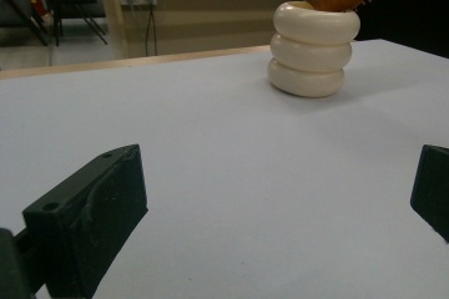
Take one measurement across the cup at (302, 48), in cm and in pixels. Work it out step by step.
Actual span ~ 9.7 cm
Edges: (271, 42), (349, 57)
Span in pixels = sqrt((349 - 271)**2 + (57 - 42)**2) = 79 px
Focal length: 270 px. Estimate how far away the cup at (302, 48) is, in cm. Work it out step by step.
Depth = focal length * actual span / span in pixels = 270 * 9.7 / 79 = 33.2 cm
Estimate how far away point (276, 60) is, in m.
0.346
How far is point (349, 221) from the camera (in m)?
0.185
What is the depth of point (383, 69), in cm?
47.3
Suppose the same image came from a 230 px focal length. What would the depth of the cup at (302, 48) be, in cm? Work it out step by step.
Depth = focal length * actual span / span in pixels = 230 * 9.7 / 79 = 28.2 cm
